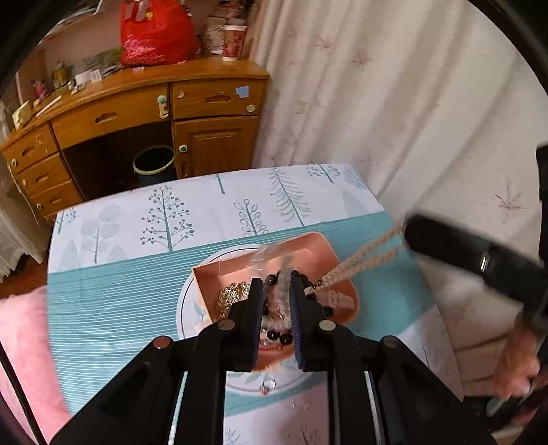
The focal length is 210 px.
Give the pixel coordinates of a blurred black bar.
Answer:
[472,259]

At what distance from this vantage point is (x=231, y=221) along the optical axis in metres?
0.318

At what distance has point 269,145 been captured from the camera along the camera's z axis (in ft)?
2.459

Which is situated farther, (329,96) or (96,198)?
(96,198)

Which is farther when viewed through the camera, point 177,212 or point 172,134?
point 172,134

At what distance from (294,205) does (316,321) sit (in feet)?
0.952

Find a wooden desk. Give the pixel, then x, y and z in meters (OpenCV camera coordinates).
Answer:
[136,113], at (-0.463, -0.405, 0.524)

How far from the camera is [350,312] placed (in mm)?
236

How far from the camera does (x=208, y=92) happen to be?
0.577 m

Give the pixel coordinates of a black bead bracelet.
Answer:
(279, 337)

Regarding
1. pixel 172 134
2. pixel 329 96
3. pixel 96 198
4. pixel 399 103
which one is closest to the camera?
pixel 399 103

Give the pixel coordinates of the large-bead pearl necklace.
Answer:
[282,287]

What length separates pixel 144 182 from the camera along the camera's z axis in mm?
896

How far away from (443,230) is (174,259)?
0.288m

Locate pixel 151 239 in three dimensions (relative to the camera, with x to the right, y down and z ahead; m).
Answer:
(-0.177, 0.010, 0.272)

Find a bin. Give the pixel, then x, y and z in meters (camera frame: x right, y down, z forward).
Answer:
(154, 164), at (-0.617, -0.353, 0.936)

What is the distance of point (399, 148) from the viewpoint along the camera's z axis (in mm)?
346

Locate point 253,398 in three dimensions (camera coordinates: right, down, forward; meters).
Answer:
(-0.023, 0.197, 0.192)

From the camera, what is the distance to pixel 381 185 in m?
0.423

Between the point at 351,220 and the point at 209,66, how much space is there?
728 mm

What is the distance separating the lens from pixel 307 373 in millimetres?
221

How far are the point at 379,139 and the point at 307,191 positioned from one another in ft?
0.693

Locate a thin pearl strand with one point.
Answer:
(362, 259)
